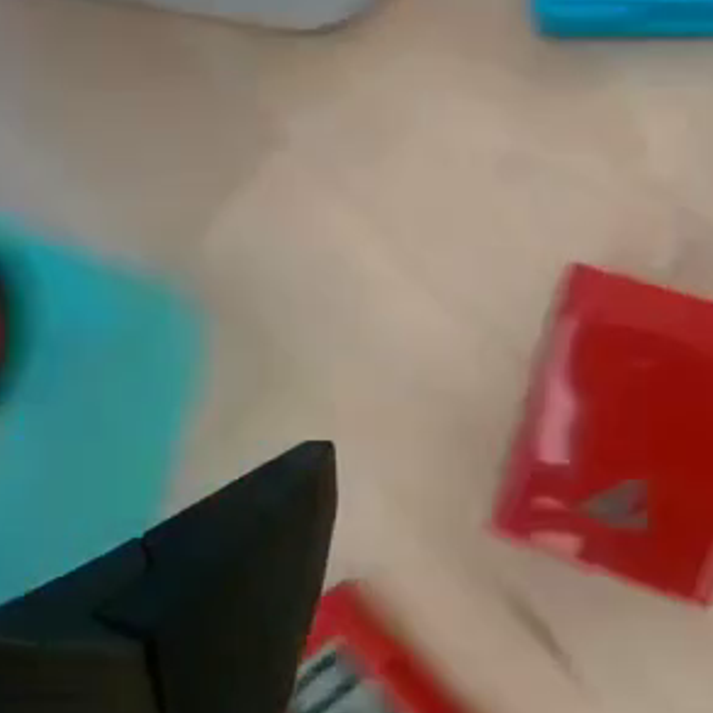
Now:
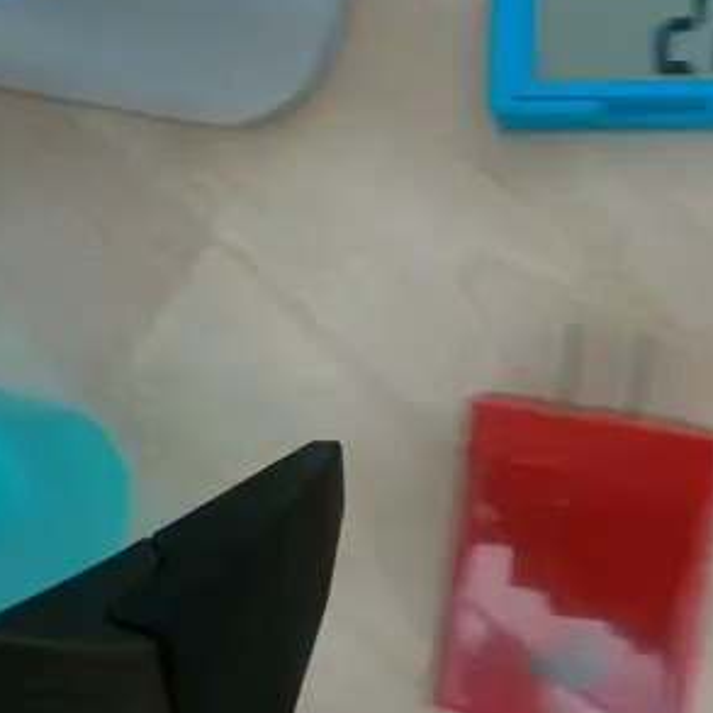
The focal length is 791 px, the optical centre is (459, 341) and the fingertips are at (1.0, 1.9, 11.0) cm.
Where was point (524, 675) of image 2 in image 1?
[579, 514]
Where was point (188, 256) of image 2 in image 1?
[260, 150]
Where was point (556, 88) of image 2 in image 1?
out of view
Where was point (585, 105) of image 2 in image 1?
[620, 9]
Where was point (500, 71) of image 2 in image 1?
out of view
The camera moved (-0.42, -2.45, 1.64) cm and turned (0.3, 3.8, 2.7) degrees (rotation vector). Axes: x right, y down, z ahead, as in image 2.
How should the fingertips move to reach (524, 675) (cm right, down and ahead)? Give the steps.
Match in image 1: (579, 514)
Lens distortion: small
With the camera's turn undone = (579, 514) rotated by (-0.3, -3.8, -2.7) degrees = (534, 512)
Parallax in y = 512 − 675 = -163 px
Pixels from centre = 512 − 341 = 171 px
Depth = (focal length × move down − pixels from centre × move ahead) ÷ parallax = (791 × (-2.45) − 171 × 1.64) ÷ (-163) = (-1937.95 − 280.44) ÷ (-163) = -2218.39 ÷ (-163) = 13.6 cm
Right of the camera = (x − centre x) × depth ÷ focal length = (524 − 459) × 13.6 ÷ 791 = 1.1 cm
Down from the camera = (y − centre y) × depth ÷ focal length = (675 − 341) × 13.6 ÷ 791 = 5.7 cm
From the fingertips = (right, down, depth) − fingertips = (1.1, 5.7, 13.6) − (1.0, 1.9, 11.0) = (0.1, 3.8, 2.6) cm
Between the fingers? no
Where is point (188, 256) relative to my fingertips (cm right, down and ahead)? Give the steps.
Match in image 1: (260, 150)
Lens distortion: small
With the camera's turn undone = (260, 150) rotated by (-0.3, -3.8, -2.7) degrees = (195, 162)
Parallax in y = 162 − 256 = -94 px
Pixels from centre = 162 − 341 = -179 px
Depth = (focal length × move down − pixels from centre × move ahead) ÷ parallax = (791 × (-2.45) − (-179) × 1.64) ÷ (-94) = (-1937.95 − (-293.56)) ÷ (-94) = -1644.39 ÷ (-94) = 17.5 cm
Right of the camera = (x − centre x) × depth ÷ focal length = (188 − 459) × 17.5 ÷ 791 = -6.0 cm
Down from the camera = (y − centre y) × depth ÷ focal length = (256 − 341) × 17.5 ÷ 791 = -1.9 cm
From the fingertips = (right, down, depth) − fingertips = (-6.0, -1.9, 17.5) − (1.0, 1.9, 11.0) = (-7.0, -3.8, 6.5) cm
Between the fingers? no
